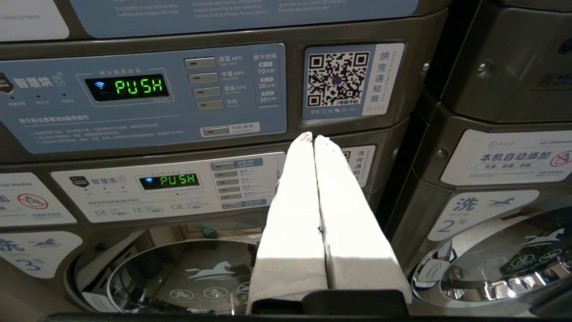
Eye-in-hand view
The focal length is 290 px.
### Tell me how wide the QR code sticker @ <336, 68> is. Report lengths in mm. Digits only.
63

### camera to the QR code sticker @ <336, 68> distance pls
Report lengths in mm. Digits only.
305

